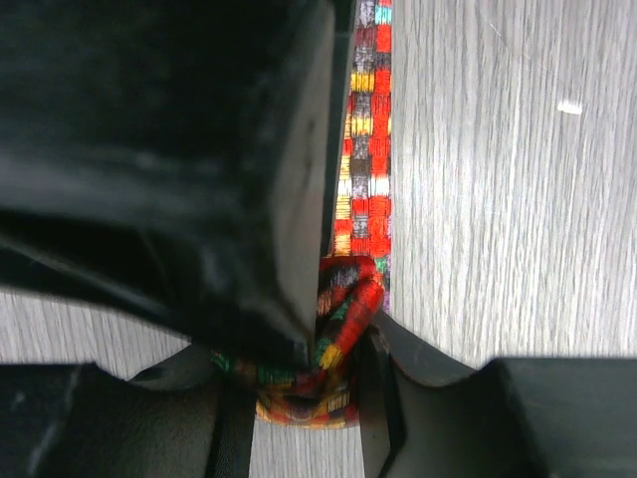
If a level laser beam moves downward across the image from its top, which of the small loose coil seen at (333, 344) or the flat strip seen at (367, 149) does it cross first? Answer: the flat strip
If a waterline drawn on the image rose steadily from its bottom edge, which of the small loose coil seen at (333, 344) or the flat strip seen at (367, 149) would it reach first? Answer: the small loose coil
